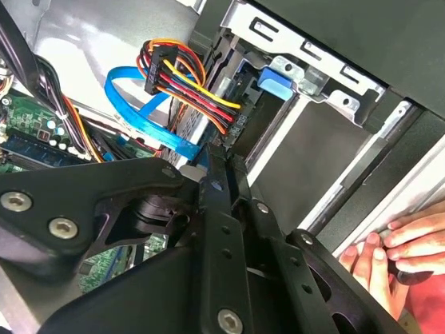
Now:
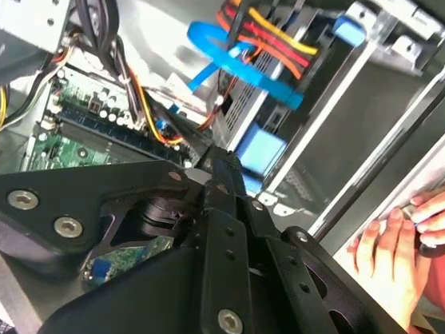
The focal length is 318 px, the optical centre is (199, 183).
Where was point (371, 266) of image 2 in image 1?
hidden
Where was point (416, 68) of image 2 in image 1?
[356, 122]
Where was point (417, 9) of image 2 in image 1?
[345, 67]
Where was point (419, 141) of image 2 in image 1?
[361, 201]
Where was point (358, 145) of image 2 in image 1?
[305, 193]
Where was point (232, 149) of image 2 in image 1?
hidden
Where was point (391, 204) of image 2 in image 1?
[368, 229]
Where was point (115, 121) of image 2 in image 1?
[66, 150]
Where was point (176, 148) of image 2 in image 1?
hidden
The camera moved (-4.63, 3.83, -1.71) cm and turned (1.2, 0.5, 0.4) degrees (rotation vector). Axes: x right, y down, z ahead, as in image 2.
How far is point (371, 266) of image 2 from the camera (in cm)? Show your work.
In image 1: hidden, so can't triangulate
Estimated depth ≈ 44.5 cm
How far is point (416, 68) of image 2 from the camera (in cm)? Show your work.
In image 1: (356, 122)
Lens distortion: small
Without the rotation = (356, 122) rotated by (-1.2, -0.5, -0.4) degrees = (352, 128)
Shift in x = 352 − 416 = -64 px
Pixels from centre = 352 − 199 = 153 px
Depth = (focal length × move right − pixels from centre × move ahead) / shift = (318 × (-4.63) − 153 × (-1.71)) / (-64) = (-1472.34 − (-261.63)) / (-64) = -1210.71 / (-64) = 18.9 cm
